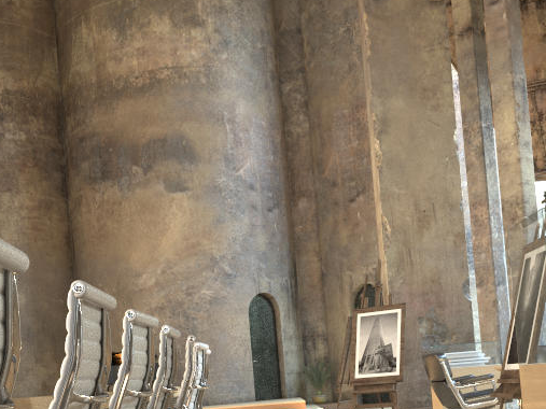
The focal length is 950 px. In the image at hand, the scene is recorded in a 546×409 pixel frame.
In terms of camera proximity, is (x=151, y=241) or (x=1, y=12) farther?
(x=1, y=12)

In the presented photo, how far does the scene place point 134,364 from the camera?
3.16m

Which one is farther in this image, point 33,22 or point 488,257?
point 33,22

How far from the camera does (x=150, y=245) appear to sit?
19.7 metres

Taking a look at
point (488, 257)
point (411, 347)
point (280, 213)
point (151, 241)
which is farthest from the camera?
point (280, 213)

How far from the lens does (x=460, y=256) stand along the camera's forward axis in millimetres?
13077

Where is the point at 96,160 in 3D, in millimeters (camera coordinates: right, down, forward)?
(-3786, -933, 20508)

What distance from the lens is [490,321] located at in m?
13.9

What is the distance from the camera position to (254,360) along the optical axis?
1987 centimetres

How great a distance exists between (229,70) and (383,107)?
783 centimetres

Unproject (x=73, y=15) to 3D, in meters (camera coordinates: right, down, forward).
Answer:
(-4.36, -4.07, 21.34)

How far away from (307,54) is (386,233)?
9.73 metres

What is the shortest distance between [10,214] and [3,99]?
2.51m

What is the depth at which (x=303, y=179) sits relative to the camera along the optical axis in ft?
71.8

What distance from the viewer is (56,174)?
2143 centimetres

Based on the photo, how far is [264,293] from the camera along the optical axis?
66.4 ft

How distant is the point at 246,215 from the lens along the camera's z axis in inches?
797

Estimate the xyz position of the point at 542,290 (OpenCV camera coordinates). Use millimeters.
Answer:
(13991, 4533, 50626)

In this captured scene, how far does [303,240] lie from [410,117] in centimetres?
852

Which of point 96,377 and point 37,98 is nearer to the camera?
point 96,377

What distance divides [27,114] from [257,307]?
6.61m

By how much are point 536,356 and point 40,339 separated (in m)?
32.6

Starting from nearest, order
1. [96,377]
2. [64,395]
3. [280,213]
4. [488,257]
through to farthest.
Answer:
1. [64,395]
2. [96,377]
3. [488,257]
4. [280,213]
